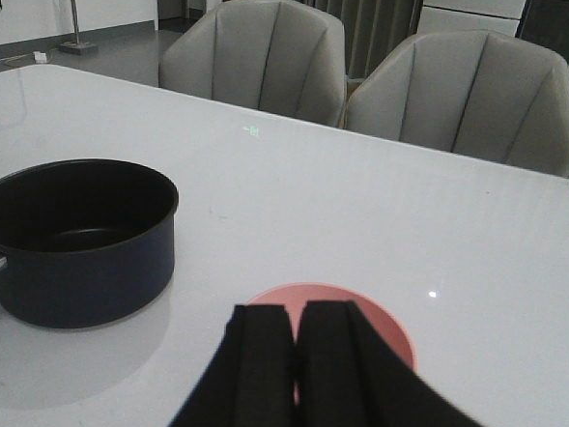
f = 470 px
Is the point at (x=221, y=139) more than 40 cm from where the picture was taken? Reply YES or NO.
YES
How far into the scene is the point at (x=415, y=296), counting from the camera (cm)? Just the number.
48.8
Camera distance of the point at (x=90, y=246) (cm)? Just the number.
50.4
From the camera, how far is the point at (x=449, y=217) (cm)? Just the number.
63.4
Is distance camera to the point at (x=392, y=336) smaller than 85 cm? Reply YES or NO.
YES
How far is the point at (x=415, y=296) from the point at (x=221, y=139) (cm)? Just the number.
44.8
